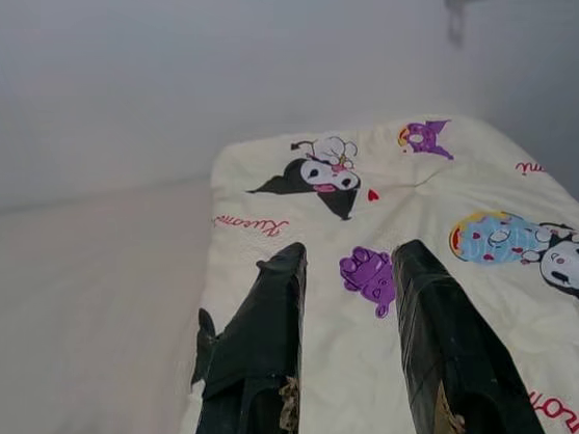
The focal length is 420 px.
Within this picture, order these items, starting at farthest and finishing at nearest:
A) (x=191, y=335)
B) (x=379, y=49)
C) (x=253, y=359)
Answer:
1. (x=379, y=49)
2. (x=191, y=335)
3. (x=253, y=359)

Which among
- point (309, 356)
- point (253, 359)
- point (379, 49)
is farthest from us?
point (379, 49)

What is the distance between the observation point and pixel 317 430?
0.41m

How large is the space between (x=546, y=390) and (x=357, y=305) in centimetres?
21.8

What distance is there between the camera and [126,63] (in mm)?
843

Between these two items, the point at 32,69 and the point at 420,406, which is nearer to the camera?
the point at 420,406

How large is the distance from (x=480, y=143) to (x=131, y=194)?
2.496 ft

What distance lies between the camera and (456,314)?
7.3cm

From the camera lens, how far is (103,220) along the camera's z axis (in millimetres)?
910

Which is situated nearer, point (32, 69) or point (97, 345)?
point (97, 345)

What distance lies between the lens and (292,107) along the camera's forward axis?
2.931 ft

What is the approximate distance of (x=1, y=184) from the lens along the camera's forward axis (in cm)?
98.1

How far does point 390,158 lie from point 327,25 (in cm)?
28.6

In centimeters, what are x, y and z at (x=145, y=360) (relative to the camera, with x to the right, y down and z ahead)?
(-19.4, 19.4, 58.1)

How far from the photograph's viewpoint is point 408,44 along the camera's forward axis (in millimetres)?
832

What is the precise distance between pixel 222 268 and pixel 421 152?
1.469ft

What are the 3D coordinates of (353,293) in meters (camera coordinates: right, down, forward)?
(0.084, 0.100, 0.551)

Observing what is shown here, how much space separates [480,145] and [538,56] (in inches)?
10.10

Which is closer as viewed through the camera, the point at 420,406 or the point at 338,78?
the point at 420,406

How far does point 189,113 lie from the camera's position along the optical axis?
0.90 meters

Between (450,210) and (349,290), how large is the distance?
23.7 cm

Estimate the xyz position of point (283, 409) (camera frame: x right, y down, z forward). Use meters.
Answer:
(-0.001, 0.030, 0.066)

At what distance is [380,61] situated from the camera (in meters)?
0.85
